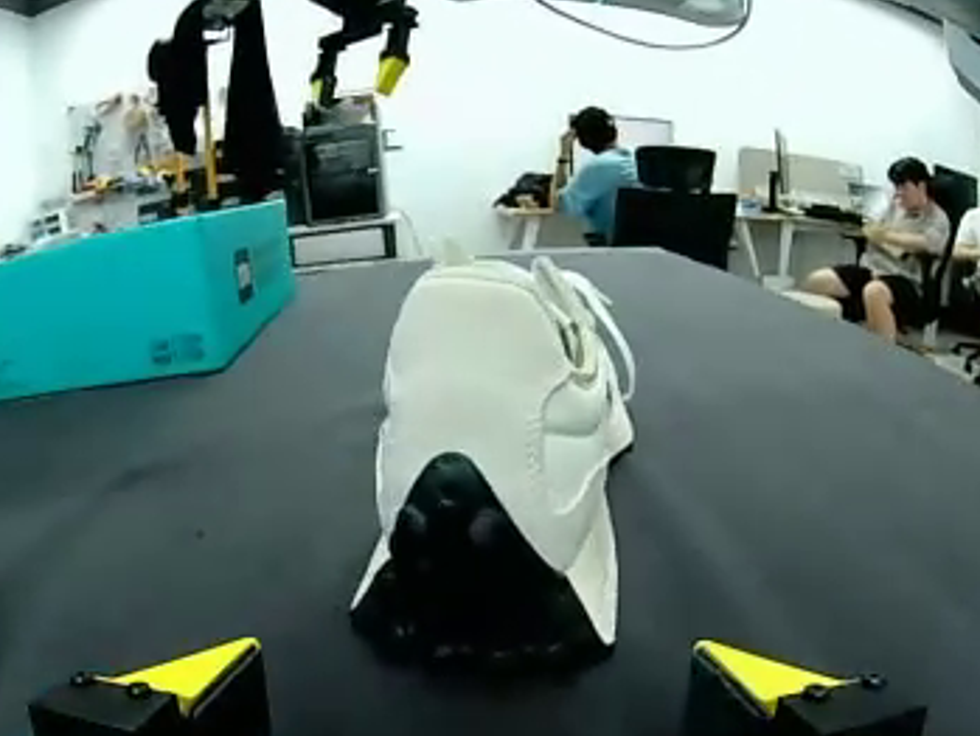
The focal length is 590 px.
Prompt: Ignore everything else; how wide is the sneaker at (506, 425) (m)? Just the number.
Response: 0.069

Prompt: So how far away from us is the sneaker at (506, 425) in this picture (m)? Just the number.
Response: 0.149

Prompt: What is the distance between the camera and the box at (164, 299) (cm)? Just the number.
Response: 45.7

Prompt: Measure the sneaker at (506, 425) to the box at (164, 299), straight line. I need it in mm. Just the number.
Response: 433

